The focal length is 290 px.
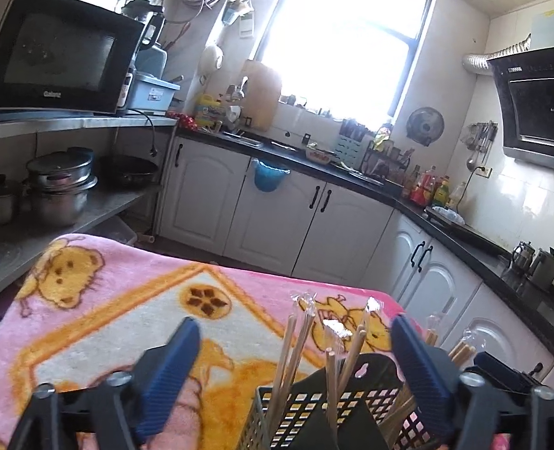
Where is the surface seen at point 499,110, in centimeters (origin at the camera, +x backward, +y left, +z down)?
(-141.0, -150.2, -83.6)

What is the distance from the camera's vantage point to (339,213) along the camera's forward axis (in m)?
1.518

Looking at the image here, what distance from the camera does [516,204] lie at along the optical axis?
1164 millimetres

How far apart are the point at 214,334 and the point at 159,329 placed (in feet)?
0.269

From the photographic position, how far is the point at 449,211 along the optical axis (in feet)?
4.576

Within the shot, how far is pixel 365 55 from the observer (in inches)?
72.40

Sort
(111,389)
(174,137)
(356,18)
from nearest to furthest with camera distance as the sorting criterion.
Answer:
(111,389)
(174,137)
(356,18)

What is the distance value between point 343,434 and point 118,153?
1675 millimetres

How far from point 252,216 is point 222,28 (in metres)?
1.308

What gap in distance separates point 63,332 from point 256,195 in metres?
1.260

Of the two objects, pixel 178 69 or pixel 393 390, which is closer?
pixel 393 390

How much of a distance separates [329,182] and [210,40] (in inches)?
46.40

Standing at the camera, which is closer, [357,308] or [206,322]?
[206,322]

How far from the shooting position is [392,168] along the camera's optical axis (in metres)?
1.871

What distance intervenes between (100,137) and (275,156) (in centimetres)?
94.1

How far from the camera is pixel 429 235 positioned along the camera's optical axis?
3.605ft

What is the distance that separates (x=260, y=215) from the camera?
5.022ft

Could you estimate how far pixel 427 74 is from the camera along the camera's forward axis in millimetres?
1748

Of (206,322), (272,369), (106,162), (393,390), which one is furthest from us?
(106,162)

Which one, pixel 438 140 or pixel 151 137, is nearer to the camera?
pixel 151 137

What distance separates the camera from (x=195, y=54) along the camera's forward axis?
1488mm

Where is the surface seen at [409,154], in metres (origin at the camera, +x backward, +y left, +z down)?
(-1.875, -0.947, -0.526)

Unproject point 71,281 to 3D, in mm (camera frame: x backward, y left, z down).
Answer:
(-375, 337, 82)
